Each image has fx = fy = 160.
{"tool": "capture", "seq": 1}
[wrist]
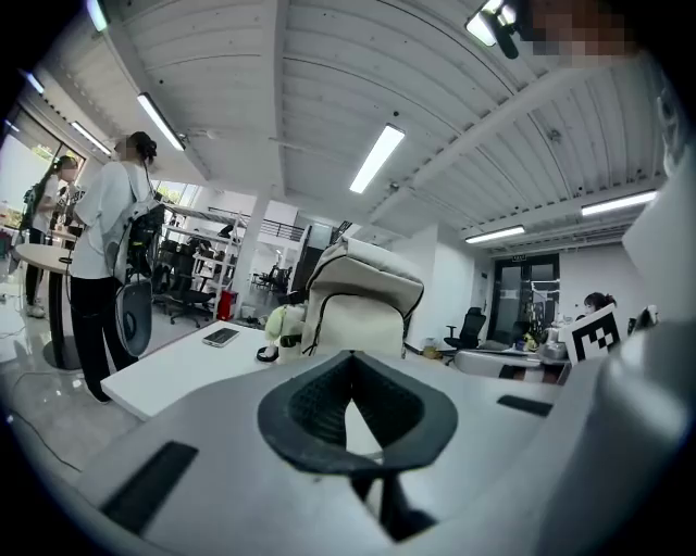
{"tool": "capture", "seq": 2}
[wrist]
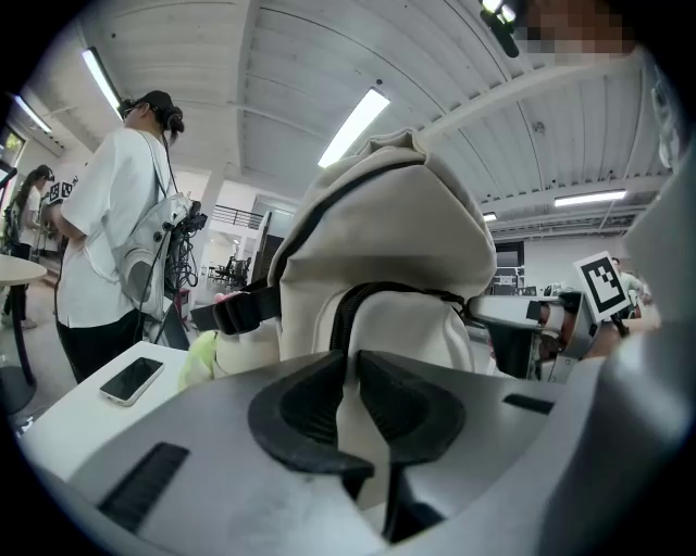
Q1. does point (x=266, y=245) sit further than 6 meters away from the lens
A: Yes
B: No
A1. B: No

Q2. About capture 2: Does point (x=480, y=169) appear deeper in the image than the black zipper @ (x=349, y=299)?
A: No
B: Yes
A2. B: Yes

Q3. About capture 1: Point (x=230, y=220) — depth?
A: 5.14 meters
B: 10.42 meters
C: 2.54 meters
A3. C: 2.54 meters

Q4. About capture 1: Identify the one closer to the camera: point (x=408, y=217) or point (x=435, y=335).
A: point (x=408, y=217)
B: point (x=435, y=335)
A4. B: point (x=435, y=335)

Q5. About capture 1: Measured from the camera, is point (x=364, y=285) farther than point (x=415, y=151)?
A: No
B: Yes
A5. A: No

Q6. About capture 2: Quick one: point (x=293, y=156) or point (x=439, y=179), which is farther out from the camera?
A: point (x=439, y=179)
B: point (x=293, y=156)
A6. B: point (x=293, y=156)

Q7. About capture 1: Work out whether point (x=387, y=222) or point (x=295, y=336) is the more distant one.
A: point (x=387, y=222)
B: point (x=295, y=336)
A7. A: point (x=387, y=222)

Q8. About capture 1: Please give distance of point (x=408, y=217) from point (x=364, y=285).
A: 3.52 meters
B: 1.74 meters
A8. A: 3.52 meters

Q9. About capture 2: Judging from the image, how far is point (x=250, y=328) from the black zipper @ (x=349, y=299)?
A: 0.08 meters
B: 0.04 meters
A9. A: 0.08 meters

